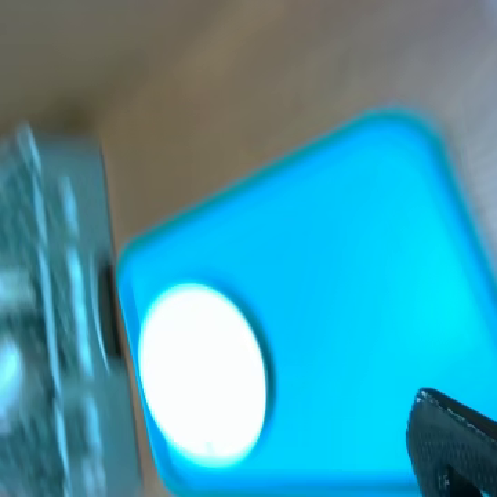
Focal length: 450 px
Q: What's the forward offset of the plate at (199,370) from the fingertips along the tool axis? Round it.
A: approx. 33 cm
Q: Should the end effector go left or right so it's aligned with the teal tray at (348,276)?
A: right
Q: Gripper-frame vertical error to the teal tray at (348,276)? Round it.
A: 12 cm down
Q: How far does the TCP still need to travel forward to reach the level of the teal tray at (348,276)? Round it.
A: approx. 28 cm
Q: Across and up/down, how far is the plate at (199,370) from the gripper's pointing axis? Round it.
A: 1 cm right; 27 cm down
